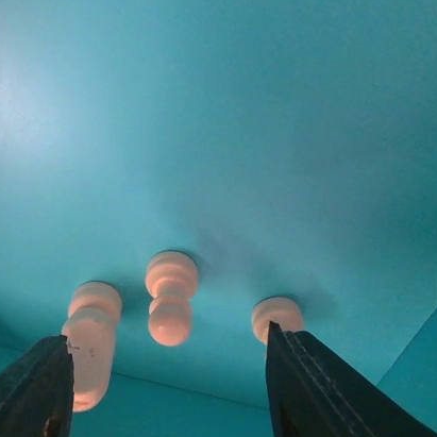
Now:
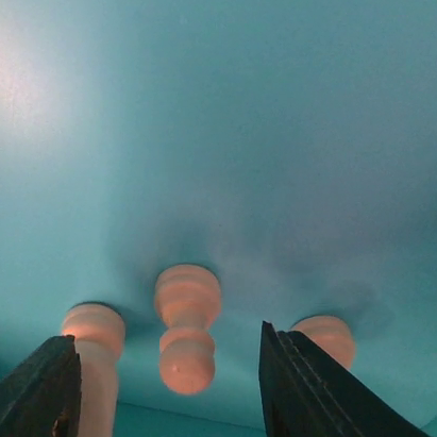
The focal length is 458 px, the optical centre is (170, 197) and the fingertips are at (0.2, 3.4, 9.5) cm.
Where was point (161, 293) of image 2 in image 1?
[151, 273]
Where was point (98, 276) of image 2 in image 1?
[101, 261]
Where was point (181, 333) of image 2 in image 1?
[167, 298]
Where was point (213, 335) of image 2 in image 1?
[191, 306]
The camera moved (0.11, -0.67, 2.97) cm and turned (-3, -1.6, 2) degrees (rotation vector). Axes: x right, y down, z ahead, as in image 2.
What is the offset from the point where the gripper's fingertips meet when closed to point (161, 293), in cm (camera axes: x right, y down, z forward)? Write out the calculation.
Match in image 1: (151, 273)
Lens distortion: small
Without the rotation = (151, 273) rotated by (3, 1.6, -2) degrees = (166, 249)
Parallax in y = 249 − 293 = -44 px
Pixels from centre = 249 − 197 = 52 px
Depth = (focal length × move down − pixels from centre × move ahead) ÷ parallax = (458 × (-0.67) − 52 × 2.97) ÷ (-44) = (-306.86 − 154.44) ÷ (-44) = -461.3 ÷ (-44) = 10.5 cm
Right of the camera = (x − centre x) × depth ÷ focal length = (161 − 170) × 10.5 ÷ 458 = -0.2 cm
Down from the camera = (y − centre y) × depth ÷ focal length = (293 − 197) × 10.5 ÷ 458 = 2.2 cm
Offset = (right, down, depth) − fingertips = (-0.2, 2.2, 10.5) − (0.2, 3.4, 9.5) = (-0.4, -1.2, 1.0) cm
Is that point where the fingertips would close? maybe
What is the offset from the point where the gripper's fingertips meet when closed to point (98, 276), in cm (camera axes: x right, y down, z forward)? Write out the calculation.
Match in image 1: (101, 261)
Lens distortion: small
Without the rotation = (101, 261) rotated by (3, 1.6, -2) degrees = (116, 239)
Parallax in y = 239 − 276 = -37 px
Pixels from centre = 239 − 197 = 42 px
Depth = (focal length × move down − pixels from centre × move ahead) ÷ parallax = (458 × (-0.67) − 42 × 2.97) ÷ (-37) = (-306.86 − 124.74) ÷ (-37) = -431.6 ÷ (-37) = 11.7 cm
Right of the camera = (x − centre x) × depth ÷ focal length = (98 − 170) × 11.7 ÷ 458 = -1.8 cm
Down from the camera = (y − centre y) × depth ÷ focal length = (276 − 197) × 11.7 ÷ 458 = 2.0 cm
Offset = (right, down, depth) − fingertips = (-1.8, 2.0, 11.7) − (0.2, 3.4, 9.5) = (-2.0, -1.4, 2.2) cm
Is that point where the fingertips would close? no
